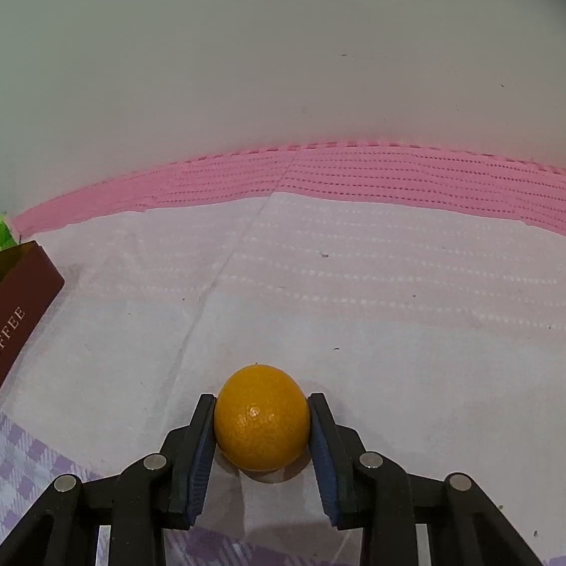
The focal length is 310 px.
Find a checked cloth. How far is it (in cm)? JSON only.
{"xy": [413, 311], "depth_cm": 15.0}
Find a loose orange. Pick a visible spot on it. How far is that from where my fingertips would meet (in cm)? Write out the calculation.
Where the fingertips would meet: pixel (263, 410), depth ≈ 12.9 cm
Loose orange: pixel (261, 435), depth ≈ 9.5 cm
Forward = object depth - fingertip depth = 9.5 - 12.9 = -3.4 cm
Right of the fingertips ≈ -0.1 cm
Down from the fingertips ≈ -0.1 cm
Distance = √(forward² + right² + down²) = √((-3.4)² + (-0.1)² + (-0.1)²) = 3.4 cm
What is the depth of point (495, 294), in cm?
14.5
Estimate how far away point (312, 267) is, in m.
0.184
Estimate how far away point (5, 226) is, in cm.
33.6
